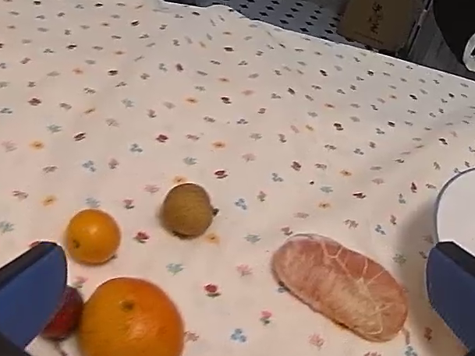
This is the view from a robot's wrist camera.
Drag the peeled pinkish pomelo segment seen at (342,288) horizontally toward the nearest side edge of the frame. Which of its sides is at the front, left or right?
right
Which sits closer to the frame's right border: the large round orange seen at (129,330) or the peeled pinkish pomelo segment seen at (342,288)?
the peeled pinkish pomelo segment
